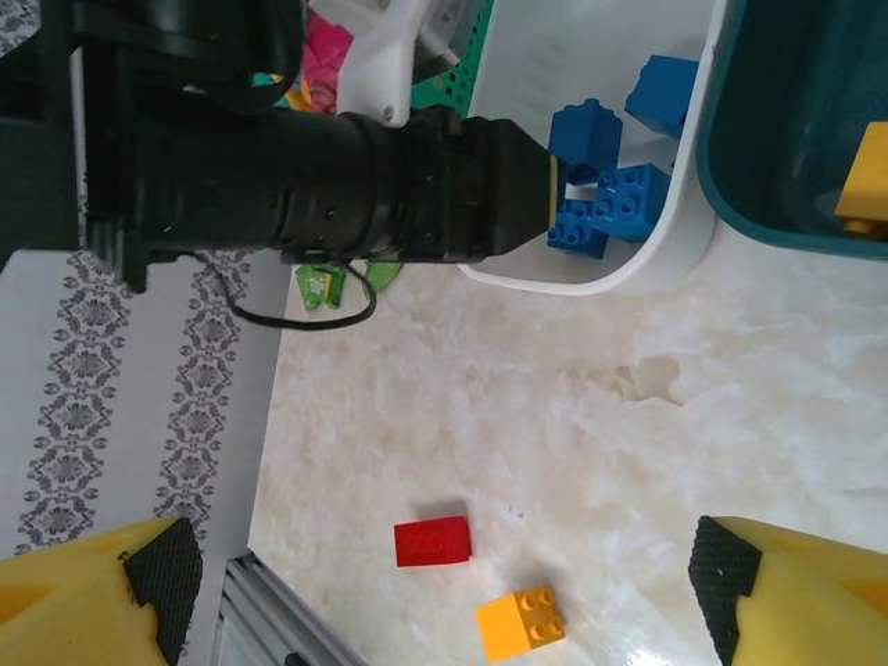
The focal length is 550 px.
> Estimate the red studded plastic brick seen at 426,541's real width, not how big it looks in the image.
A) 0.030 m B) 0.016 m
A)
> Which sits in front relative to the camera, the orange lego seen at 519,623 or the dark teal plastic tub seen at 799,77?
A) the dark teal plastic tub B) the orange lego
A)
